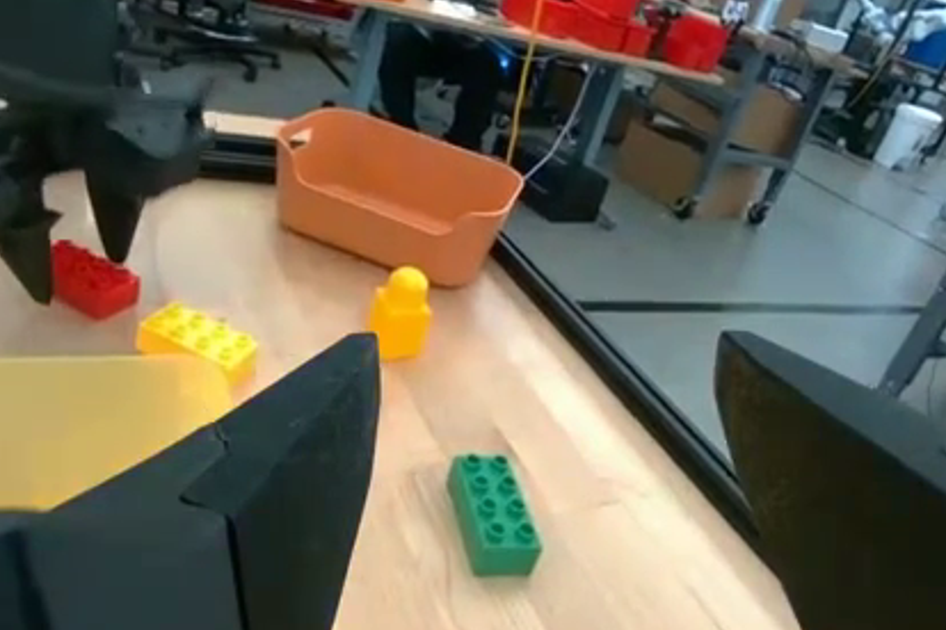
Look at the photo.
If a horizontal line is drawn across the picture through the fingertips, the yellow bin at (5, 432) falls below it.
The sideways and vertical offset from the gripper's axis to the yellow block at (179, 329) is 7.1 inches to the left and 5.6 inches down.
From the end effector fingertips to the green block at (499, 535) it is 10.9 inches.
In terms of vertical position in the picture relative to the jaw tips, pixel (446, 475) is further down.
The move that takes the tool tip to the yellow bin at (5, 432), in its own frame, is 8.3 inches to the left, 5.2 inches down and 6.5 inches forward.
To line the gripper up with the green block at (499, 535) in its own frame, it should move 0.1 inches to the right and 8.1 inches down.
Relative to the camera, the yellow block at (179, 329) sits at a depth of 16.6 inches.
